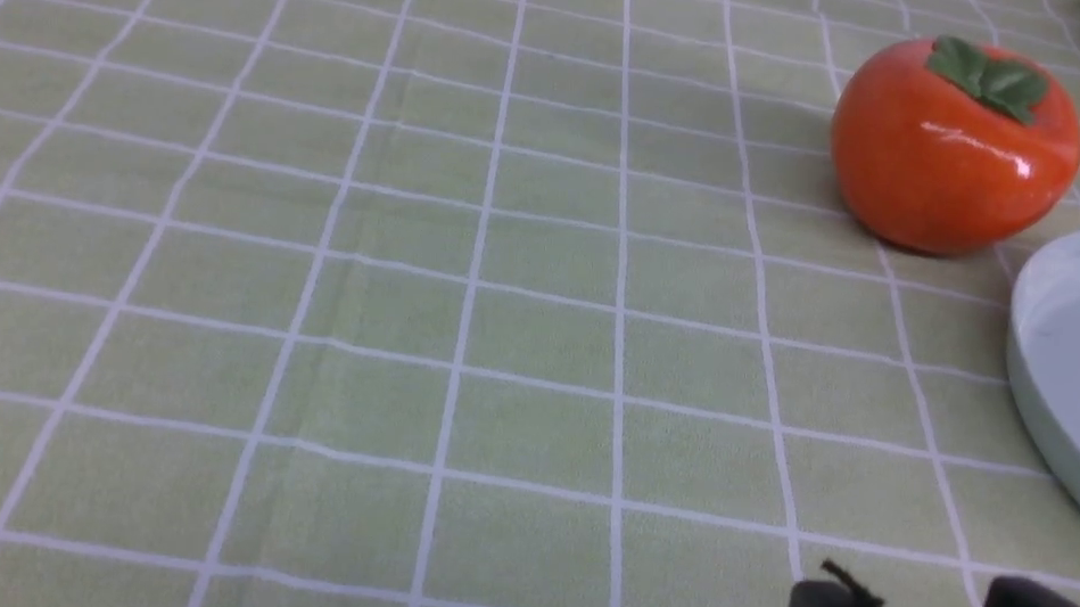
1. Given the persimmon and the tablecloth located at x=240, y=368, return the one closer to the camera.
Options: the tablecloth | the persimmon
the tablecloth
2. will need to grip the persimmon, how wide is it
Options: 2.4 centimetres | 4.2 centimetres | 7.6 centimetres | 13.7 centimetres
7.6 centimetres
